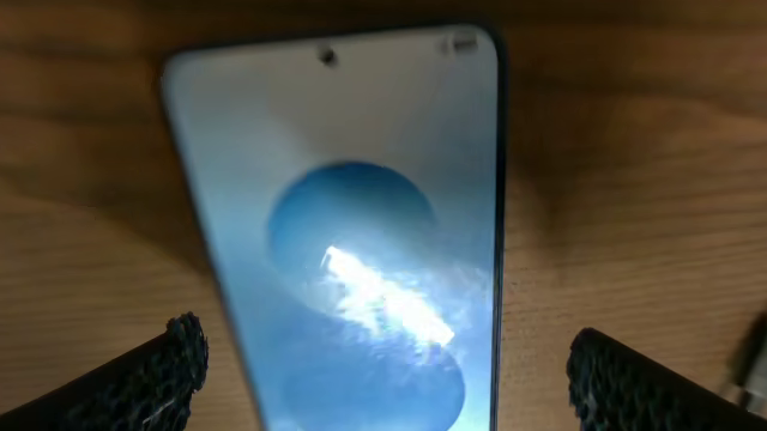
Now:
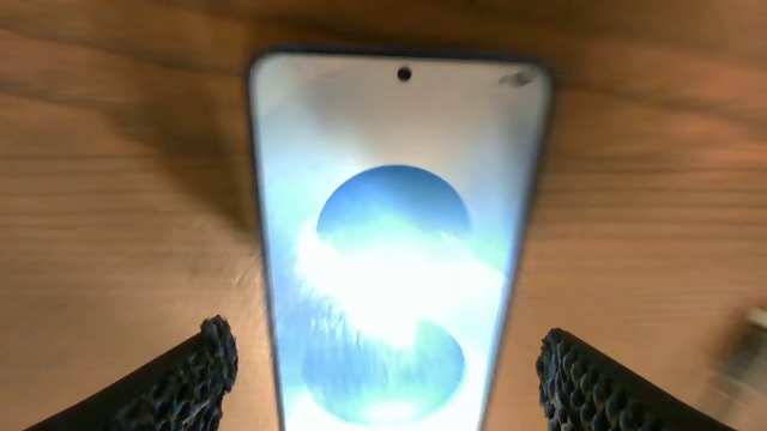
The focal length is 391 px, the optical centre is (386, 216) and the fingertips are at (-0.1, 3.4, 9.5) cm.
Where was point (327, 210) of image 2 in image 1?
[275, 218]
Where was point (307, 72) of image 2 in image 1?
[221, 69]
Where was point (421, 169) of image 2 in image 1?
[371, 165]
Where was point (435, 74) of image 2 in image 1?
[363, 52]
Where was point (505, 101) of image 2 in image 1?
[448, 73]
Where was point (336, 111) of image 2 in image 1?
[261, 109]
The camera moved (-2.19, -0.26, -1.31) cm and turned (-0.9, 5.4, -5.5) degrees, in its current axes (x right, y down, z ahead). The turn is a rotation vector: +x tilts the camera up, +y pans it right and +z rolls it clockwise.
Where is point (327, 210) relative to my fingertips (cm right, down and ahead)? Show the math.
Same point in image 1: (275, 218)
Lens distortion: small
Corrected for the turn = (275, 218) rotated by (0.9, -5.4, 5.5) degrees = (235, 199)
Parallax in x = 235 - 327 = -92 px
Pixels from centre = 235 - 386 = -151 px
Depth = (focal length · move right - pixels from centre · move ahead) / parallax = (391 · (-2.19) - (-151) · (-1.31)) / (-92) = (-856.29 - 197.81) / (-92) = -1054.1 / (-92) = 11.5 cm
Right of the camera = (x - centre x) · depth / focal length = (327 - 386) · 11.5 / 391 = -1.7 cm
Down from the camera = (y - centre y) · depth / focal length = (210 - 216) · 11.5 / 391 = -0.2 cm
From the fingertips = (right, down, depth) - fingertips = (-1.7, -0.2, 11.5) - (-0.1, 3.4, 9.5) = (-1.6, -3.6, 2.0) cm
Would the fingertips close on that exact spot? no
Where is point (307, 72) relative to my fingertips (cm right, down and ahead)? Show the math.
Same point in image 1: (221, 69)
Lens distortion: small
Corrected for the turn = (221, 69) rotated by (0.9, -5.4, 5.5) degrees = (191, 37)
Parallax in x = 191 - 307 = -116 px
Pixels from centre = 191 - 386 = -195 px
Depth = (focal length · move right - pixels from centre · move ahead) / parallax = (391 · (-2.19) - (-195) · (-1.31)) / (-116) = (-856.29 - 255.45) / (-116) = -1111.74 / (-116) = 9.6 cm
Right of the camera = (x - centre x) · depth / focal length = (307 - 386) · 9.6 / 391 = -1.9 cm
Down from the camera = (y - centre y) · depth / focal length = (72 - 216) · 9.6 / 391 = -3.5 cm
From the fingertips = (right, down, depth) - fingertips = (-1.9, -3.5, 9.6) - (-0.1, 3.4, 9.5) = (-1.8, -6.9, 0.1) cm
Would the fingertips close on that exact spot? no
